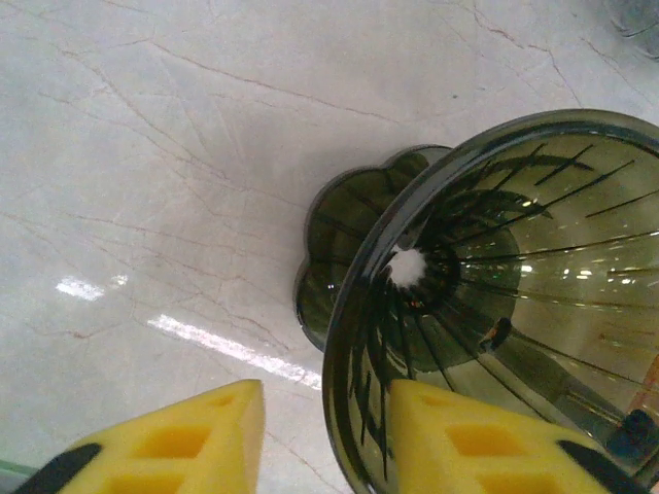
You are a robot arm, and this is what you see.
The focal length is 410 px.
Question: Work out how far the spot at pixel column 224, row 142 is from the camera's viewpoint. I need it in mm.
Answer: 141 mm.

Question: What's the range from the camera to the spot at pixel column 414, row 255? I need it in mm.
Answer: 160 mm.

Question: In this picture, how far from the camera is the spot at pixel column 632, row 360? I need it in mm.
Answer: 117 mm.

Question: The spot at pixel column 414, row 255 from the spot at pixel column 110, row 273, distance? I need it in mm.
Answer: 112 mm.

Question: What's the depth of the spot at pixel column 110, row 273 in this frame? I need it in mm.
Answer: 141 mm.

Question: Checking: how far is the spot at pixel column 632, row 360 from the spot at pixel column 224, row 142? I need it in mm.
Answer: 145 mm.

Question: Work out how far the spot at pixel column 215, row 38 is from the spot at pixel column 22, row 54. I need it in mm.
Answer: 58 mm.

